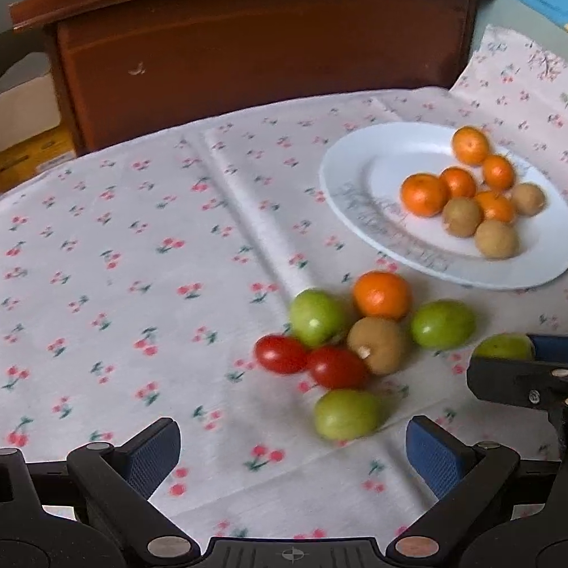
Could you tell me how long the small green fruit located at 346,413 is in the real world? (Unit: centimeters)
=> Maybe 3.4 cm.
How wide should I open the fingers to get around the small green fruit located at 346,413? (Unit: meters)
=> That'd be about 0.023 m.
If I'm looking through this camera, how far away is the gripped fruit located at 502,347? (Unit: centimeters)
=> Approximately 17.5 cm.
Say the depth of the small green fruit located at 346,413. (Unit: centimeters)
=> 18.0 cm or so.
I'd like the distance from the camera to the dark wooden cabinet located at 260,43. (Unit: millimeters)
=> Estimated at 333 mm.
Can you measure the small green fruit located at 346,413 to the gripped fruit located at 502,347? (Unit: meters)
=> About 0.077 m, straight-line.
